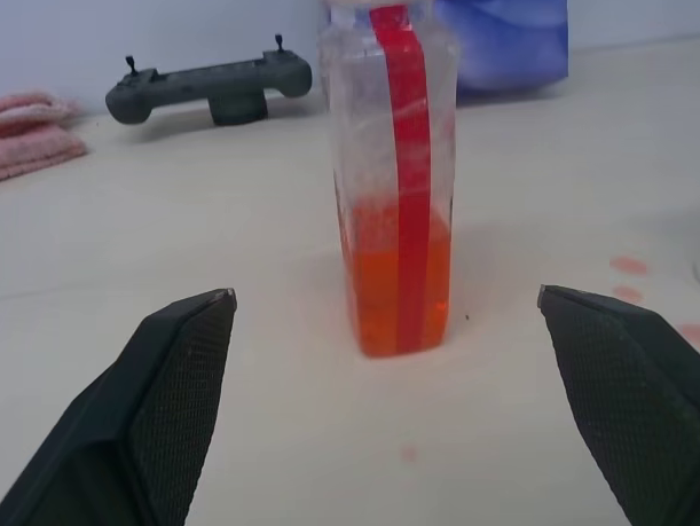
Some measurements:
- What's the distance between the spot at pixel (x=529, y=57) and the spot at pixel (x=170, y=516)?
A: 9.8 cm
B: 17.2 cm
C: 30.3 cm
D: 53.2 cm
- D
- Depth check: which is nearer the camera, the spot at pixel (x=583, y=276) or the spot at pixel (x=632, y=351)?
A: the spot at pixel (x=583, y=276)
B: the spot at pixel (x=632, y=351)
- B
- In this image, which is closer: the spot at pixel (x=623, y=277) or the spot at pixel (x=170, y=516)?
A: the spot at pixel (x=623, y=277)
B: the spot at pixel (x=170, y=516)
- B
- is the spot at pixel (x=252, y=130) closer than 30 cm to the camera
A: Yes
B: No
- B
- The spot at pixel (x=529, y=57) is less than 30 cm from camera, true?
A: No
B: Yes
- A
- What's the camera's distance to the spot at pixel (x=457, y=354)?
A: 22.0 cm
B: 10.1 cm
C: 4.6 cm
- A
